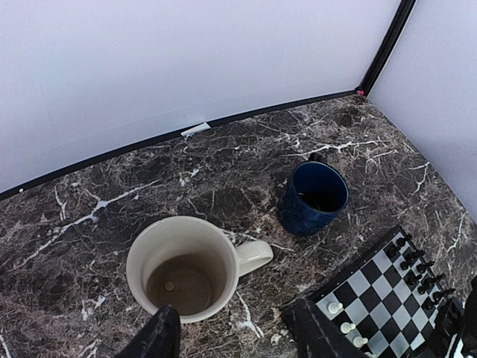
- What's the minimum gripper opening that fits around the dark blue mug located at (315, 195)?
- I'd estimate 4.5 inches.
- Taking depth into account, what's the distance between the cream ceramic mug located at (184, 265) and the white pawn located at (333, 307)?
- About 8.2 inches.
- Which one is closer up, the white pawn located at (333, 307) or the dark blue mug located at (315, 195)?
- The white pawn sits closer.
